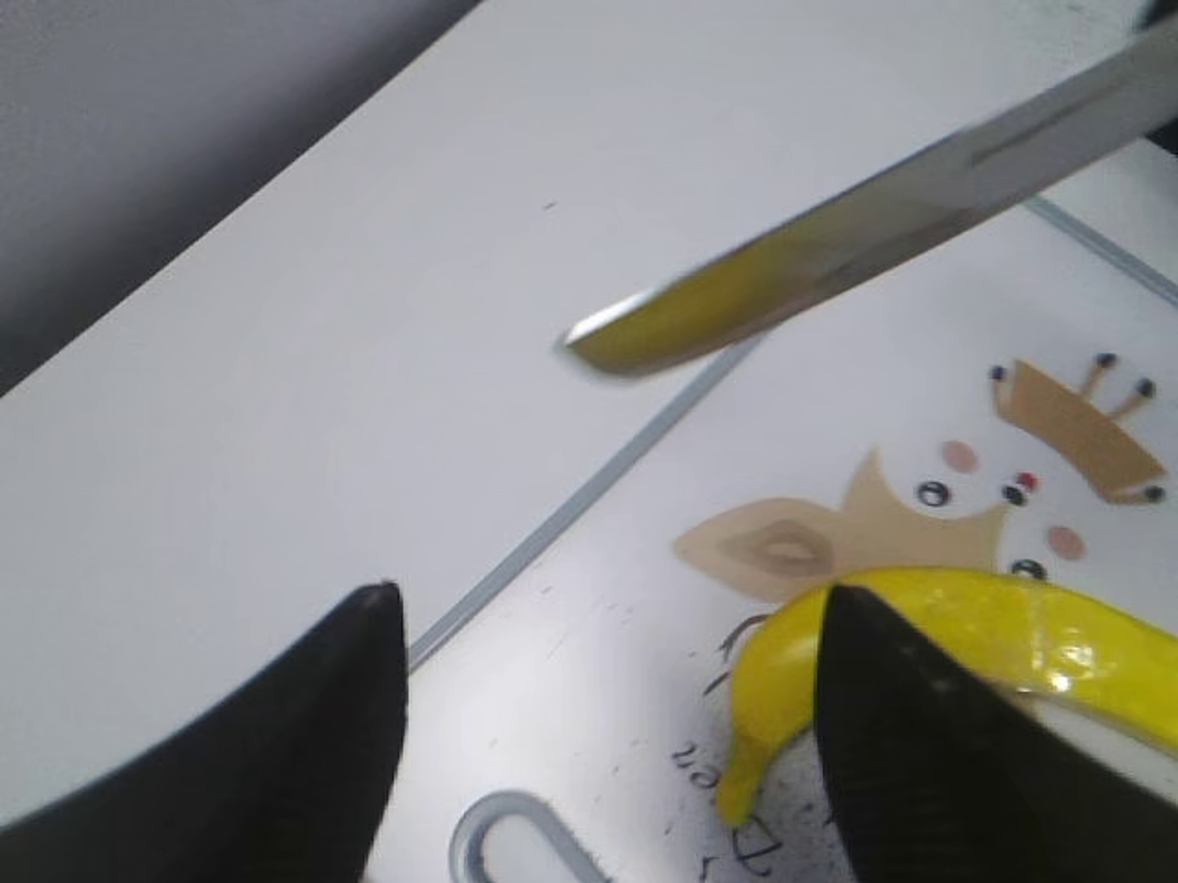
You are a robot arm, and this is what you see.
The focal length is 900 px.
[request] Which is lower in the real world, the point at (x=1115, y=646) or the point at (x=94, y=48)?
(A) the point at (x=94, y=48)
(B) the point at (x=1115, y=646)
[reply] B
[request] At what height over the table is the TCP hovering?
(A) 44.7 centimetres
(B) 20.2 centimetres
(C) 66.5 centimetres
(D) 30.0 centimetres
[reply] B
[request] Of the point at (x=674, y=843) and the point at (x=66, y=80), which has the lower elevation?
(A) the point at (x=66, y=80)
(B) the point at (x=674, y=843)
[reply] B
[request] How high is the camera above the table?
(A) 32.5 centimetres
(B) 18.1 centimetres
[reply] A
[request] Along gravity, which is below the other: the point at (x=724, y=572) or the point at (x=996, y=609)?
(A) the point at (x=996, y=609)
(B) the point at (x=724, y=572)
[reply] B
